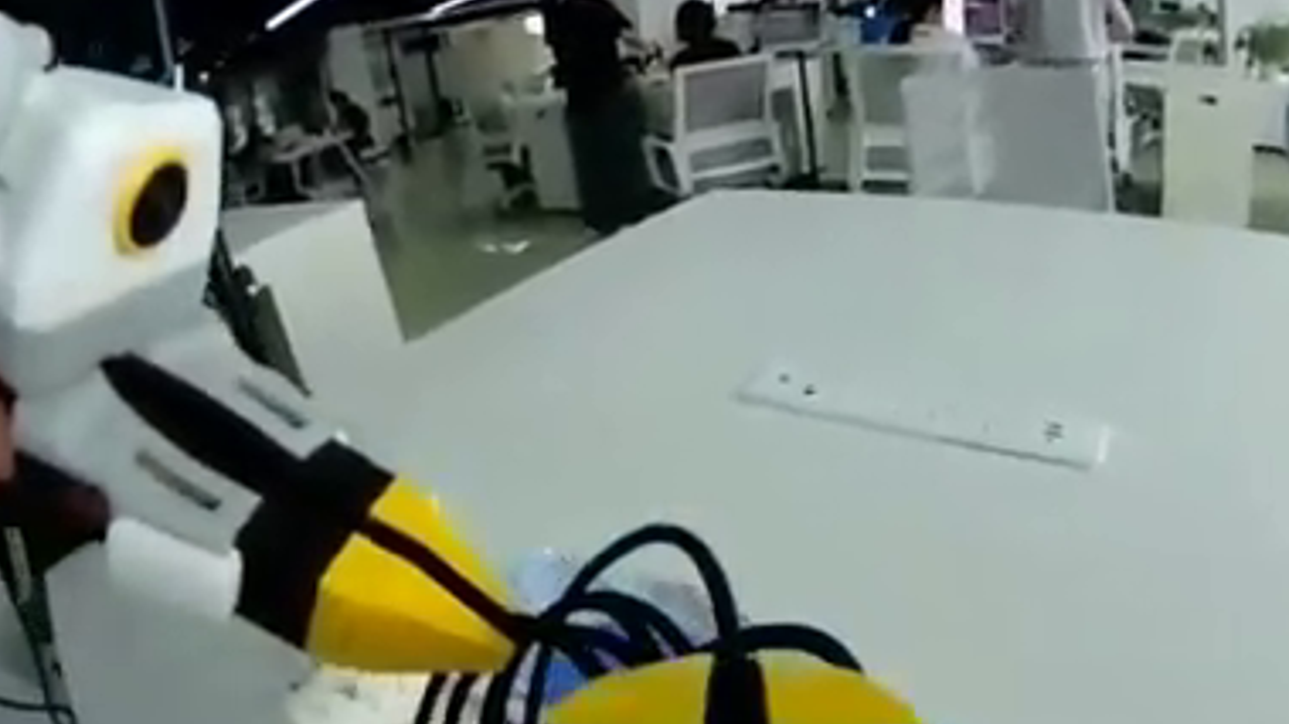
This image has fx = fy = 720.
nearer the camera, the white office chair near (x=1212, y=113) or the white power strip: the white power strip
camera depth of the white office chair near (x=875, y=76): 234.7 centimetres
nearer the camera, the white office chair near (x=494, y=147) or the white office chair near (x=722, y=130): the white office chair near (x=722, y=130)
